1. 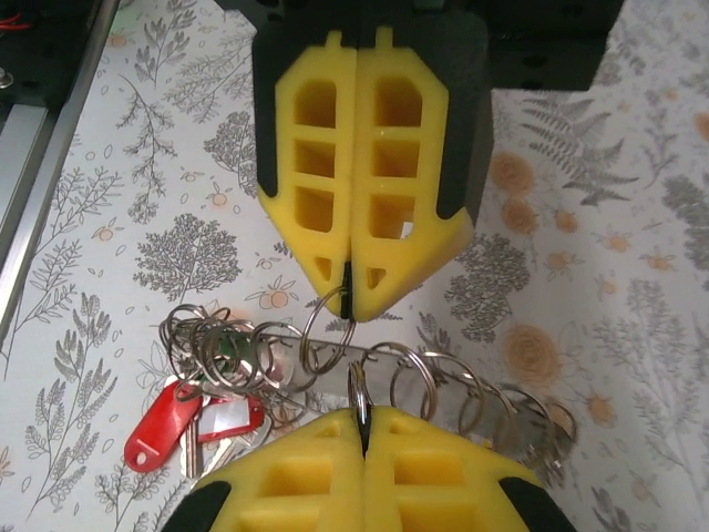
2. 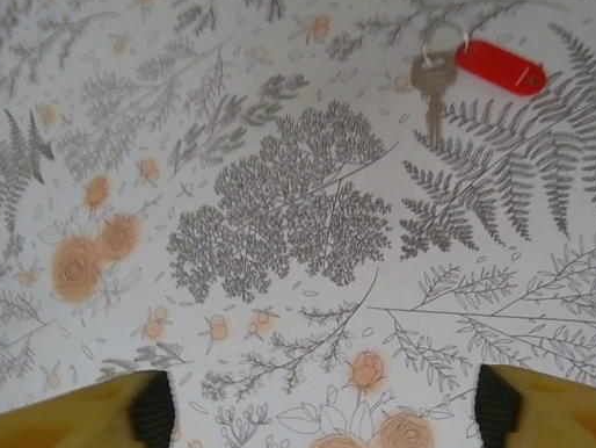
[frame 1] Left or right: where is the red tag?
left
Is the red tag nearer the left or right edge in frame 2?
right
